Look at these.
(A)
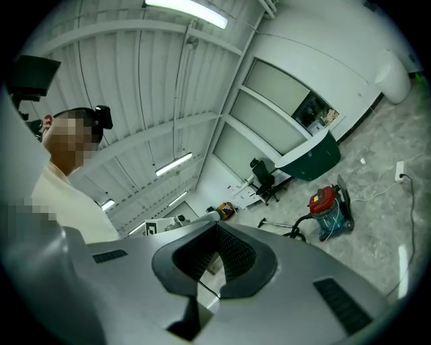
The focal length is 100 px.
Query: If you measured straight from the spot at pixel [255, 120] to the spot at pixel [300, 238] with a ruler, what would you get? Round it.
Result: 268 cm
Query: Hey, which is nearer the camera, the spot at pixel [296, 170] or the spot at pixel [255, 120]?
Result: the spot at pixel [296, 170]
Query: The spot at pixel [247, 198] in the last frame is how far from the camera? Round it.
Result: 325 cm
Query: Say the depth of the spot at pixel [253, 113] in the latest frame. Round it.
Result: 237 cm
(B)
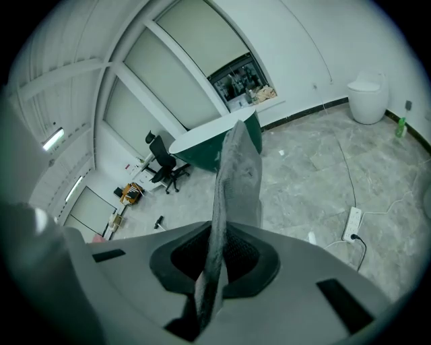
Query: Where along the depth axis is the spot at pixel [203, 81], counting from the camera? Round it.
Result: 114 cm
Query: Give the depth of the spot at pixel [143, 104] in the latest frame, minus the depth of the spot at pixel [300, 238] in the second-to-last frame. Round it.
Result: 53 cm
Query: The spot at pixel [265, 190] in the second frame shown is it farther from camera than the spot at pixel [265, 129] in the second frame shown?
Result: no
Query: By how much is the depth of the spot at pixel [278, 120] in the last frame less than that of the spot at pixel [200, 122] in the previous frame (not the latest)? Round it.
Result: 142 cm
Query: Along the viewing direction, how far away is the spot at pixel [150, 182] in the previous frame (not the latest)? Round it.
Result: 292 cm
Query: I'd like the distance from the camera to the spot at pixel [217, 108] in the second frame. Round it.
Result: 139 cm
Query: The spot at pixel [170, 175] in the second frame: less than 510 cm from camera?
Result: yes
